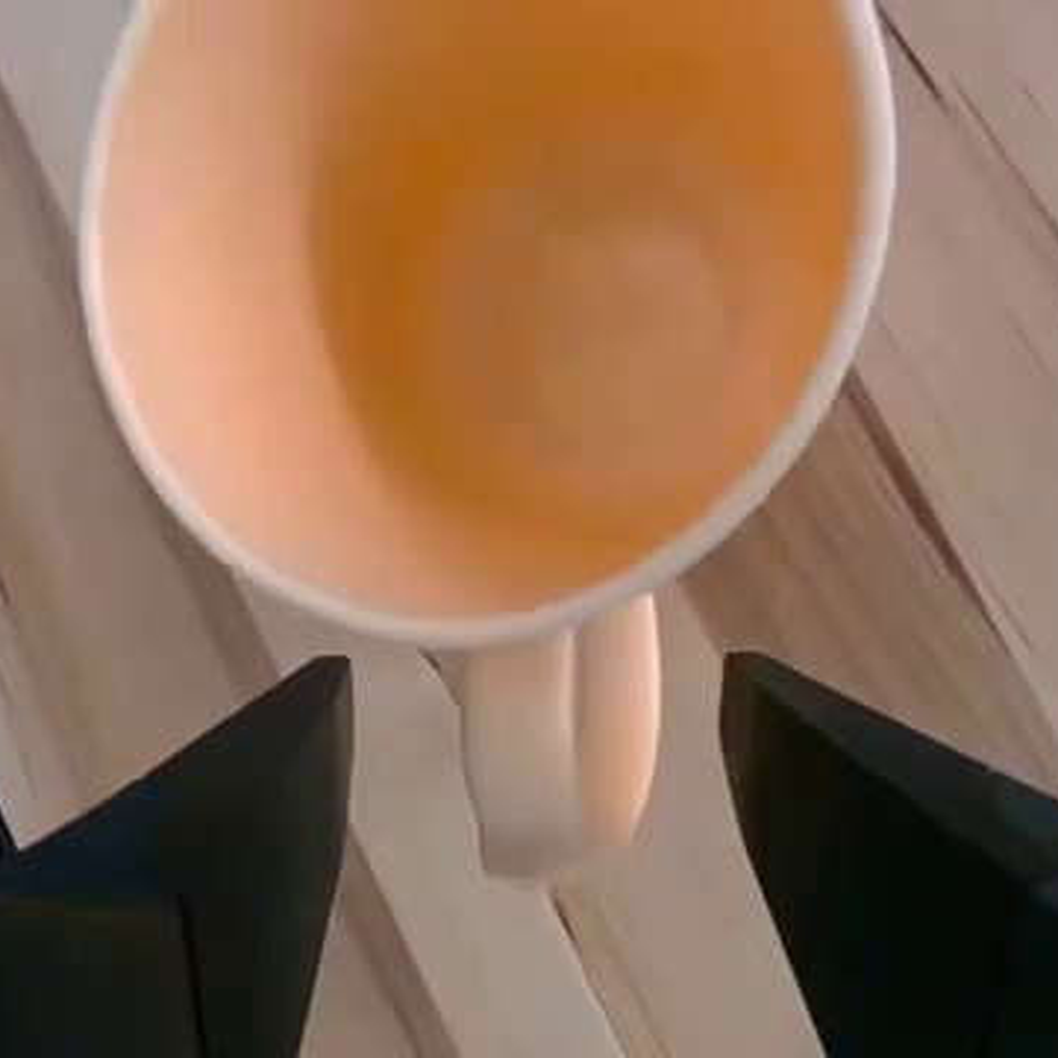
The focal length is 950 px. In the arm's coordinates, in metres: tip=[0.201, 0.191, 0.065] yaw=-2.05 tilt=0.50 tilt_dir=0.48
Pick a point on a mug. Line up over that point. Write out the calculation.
Mug: pixel (486, 295)
Spot straight below the gripper: (695, 598)
Error right in the picture ≈ -0.038 m
Error up in the picture ≈ 0.059 m
Picture right, in the arm's axes = (cos(yaw), sin(yaw)) = (cos(-2.05), sin(-2.05)) = (-0.461, -0.887)
Picture up, in the arm's axes = (-sin(yaw), cos(yaw)) = (0.887, -0.461)
Move = error right × picture right + error up × picture up = -0.038 × (-0.461, -0.887) + 0.059 × (0.887, -0.461) = (0.070, 0.007) m
New position = tip + move = (0.201, 0.191) + (0.070, 0.007) = (0.271, 0.198) m
Distance to move = √(0.070² + 0.007²) = 0.070 m
Already lined up (within 0.02 m)? 0.070 ≥ 0.02, so no
